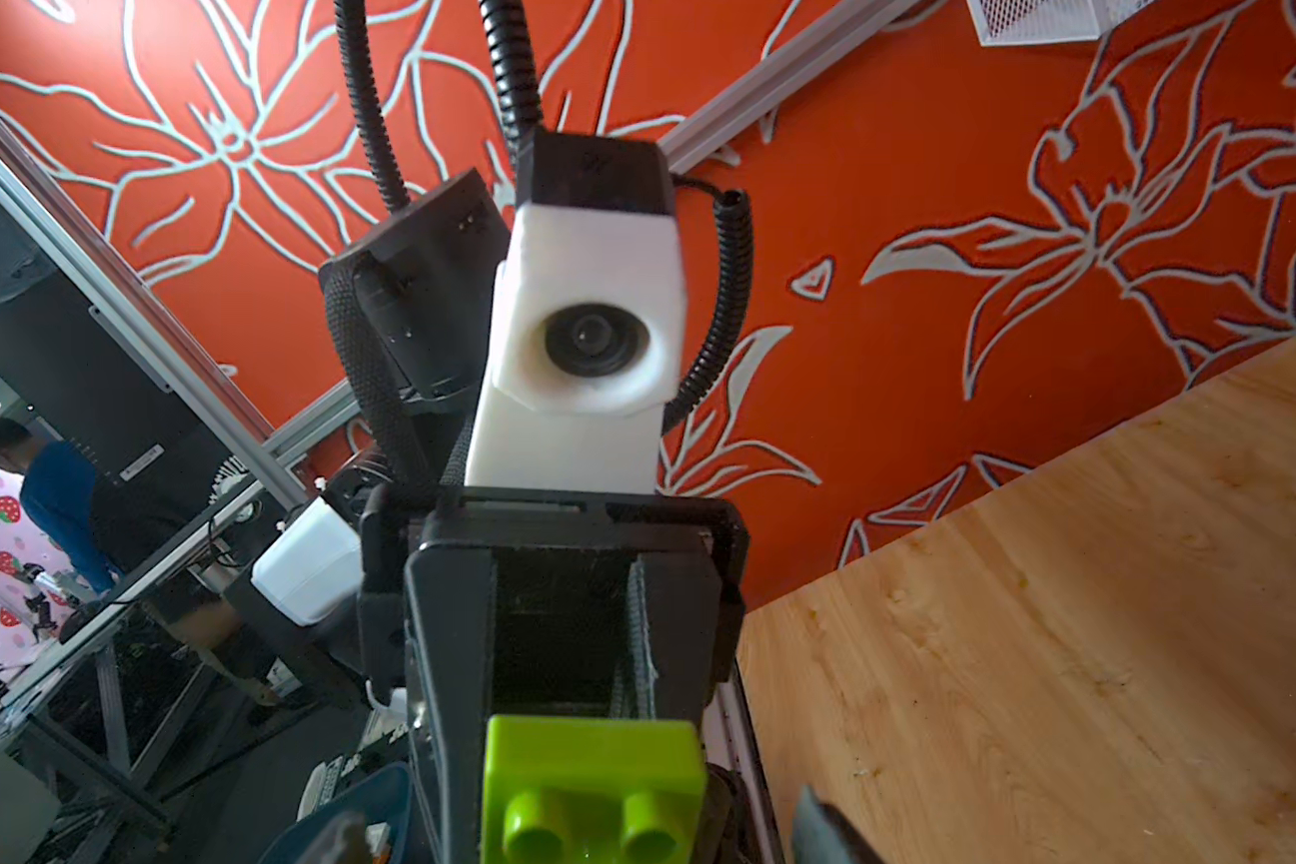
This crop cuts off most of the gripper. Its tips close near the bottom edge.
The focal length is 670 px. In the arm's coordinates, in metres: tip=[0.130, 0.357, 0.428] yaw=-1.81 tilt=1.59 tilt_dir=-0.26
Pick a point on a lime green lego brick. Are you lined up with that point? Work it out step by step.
Lime green lego brick: at (595, 789)
Spot straight below the gripper: (588, 842)
Gap right in the picture ≈ 0.005 m
Gap up in the picture ≈ 0.002 m
Picture right, in the arm's axes = (cos(yaw), sin(yaw)) = (cos(-1.81), sin(-1.81)) = (-0.237, -0.972)
Picture up, in the arm's axes = (-sin(yaw), cos(yaw)) = (0.972, -0.237)
Move = gap right · picture right + gap up · picture up = 0.005 · (-0.237, -0.972) + 0.002 · (0.972, -0.237) = (0.001, -0.005) m
Target = tip + move = (0.130, 0.357) + (0.001, -0.005) = (0.131, 0.352) m
Length of the move = √(0.001² + (-0.005)²) = 0.005 m
Lined up (within 0.02 m)? 0.005 < 0.02, so yes
